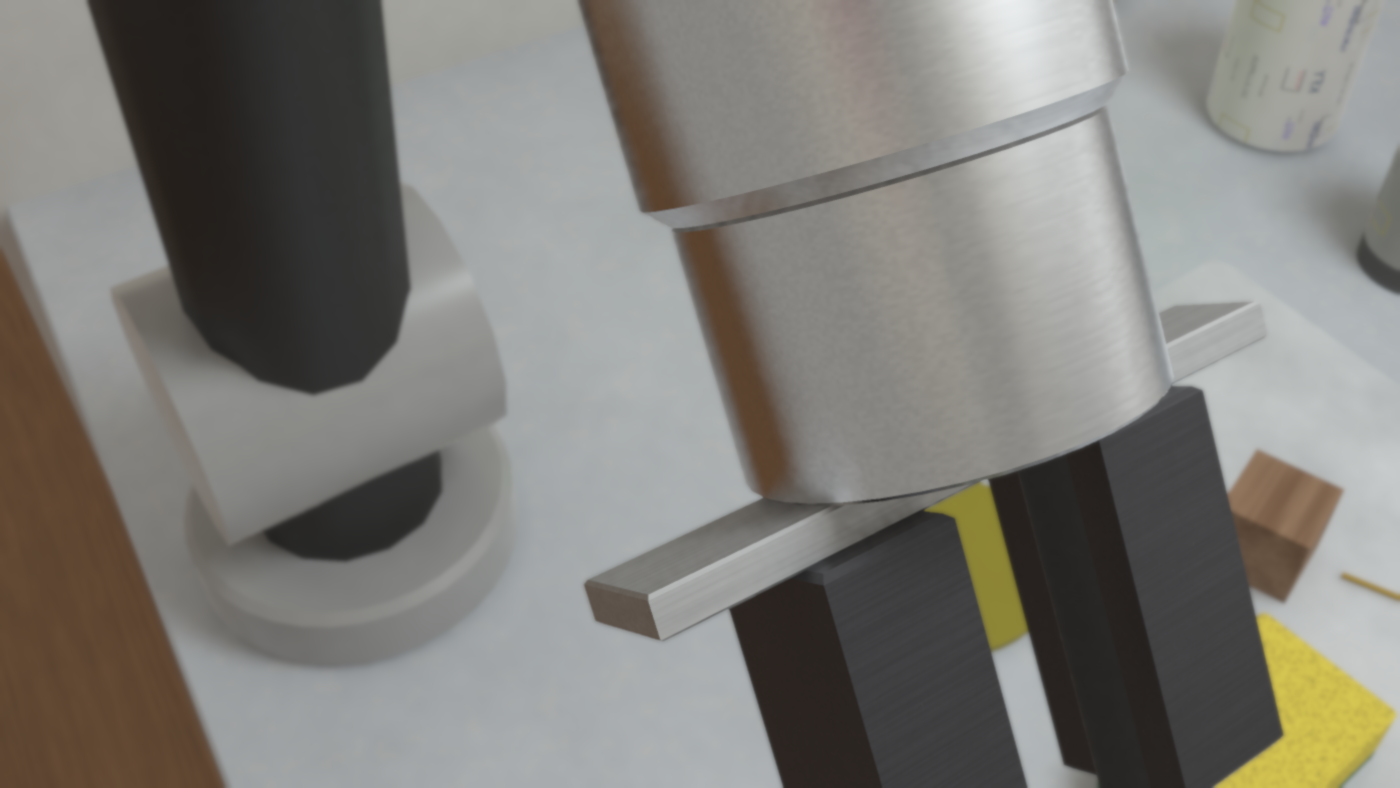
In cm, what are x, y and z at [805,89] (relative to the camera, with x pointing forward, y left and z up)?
(17.0, -1.2, 3.4)

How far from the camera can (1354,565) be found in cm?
66.4

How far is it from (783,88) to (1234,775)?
46.5 cm

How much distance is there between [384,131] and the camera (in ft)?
1.58

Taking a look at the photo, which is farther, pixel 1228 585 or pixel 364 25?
pixel 364 25

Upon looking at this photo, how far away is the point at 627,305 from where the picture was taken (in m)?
0.78

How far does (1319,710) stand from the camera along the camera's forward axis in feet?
1.89

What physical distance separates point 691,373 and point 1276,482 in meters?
0.27

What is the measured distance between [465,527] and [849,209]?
48.7 centimetres

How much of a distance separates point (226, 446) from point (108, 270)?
1.042 feet

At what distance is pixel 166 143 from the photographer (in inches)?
17.58

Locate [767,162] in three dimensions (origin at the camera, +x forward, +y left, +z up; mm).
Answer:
(174, -8, 26)

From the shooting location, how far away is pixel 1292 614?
0.65 meters

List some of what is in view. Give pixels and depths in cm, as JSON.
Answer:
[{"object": "block", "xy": [1279, 521], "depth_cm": 63.2}]

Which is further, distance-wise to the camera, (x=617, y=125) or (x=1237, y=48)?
(x=1237, y=48)

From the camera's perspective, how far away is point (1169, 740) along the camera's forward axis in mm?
215

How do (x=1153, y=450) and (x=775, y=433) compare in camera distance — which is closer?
(x=775, y=433)

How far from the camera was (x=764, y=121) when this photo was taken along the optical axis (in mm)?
172
